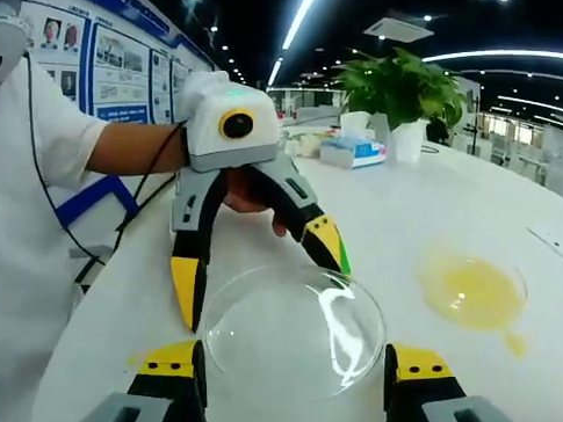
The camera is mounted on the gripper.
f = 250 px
### Where in the image do you see any dish, and how far from the camera (in millimeters)? If something is missing from the image, reply 'absent'.
(475, 289), 155 millimeters

### What's the camera's distance to point (468, 314)?
Approximately 132 millimeters.

### What distance is the white table located at (440, 209) from the camera at? If something is missing from the image, reply 'absent'.
Approximately 313 millimeters.

